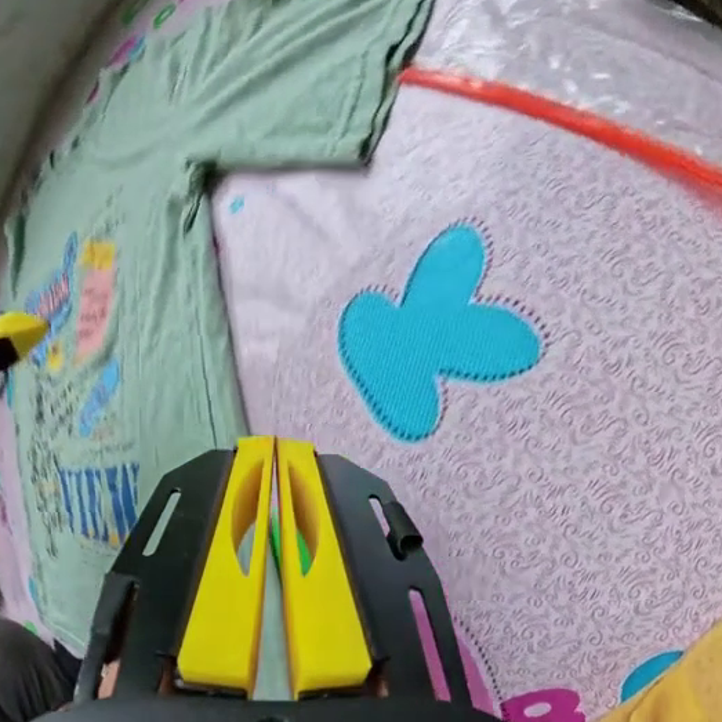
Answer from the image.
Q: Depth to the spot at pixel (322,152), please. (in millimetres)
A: around 150 mm
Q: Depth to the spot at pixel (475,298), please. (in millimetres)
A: around 119 mm
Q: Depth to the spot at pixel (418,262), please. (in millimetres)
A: around 128 mm
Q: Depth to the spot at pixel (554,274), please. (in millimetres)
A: around 109 mm
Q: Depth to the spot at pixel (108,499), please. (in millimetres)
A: around 195 mm
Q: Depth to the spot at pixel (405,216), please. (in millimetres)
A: around 132 mm
